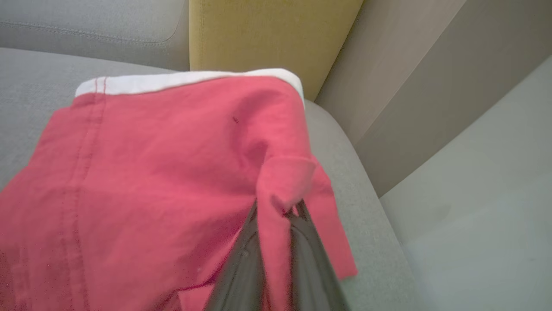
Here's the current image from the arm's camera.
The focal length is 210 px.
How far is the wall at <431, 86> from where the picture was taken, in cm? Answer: Maybe 31.9 centimetres.
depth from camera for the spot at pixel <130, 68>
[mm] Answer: Its depth is about 311 millimetres.
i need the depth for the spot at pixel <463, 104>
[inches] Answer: Around 13.8 inches.
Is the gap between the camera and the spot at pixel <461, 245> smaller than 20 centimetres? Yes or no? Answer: No.
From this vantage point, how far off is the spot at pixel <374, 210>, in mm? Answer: I'd estimate 284 millimetres.
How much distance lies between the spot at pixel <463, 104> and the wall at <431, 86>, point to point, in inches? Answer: Roughly 3.6 inches in a straight line.
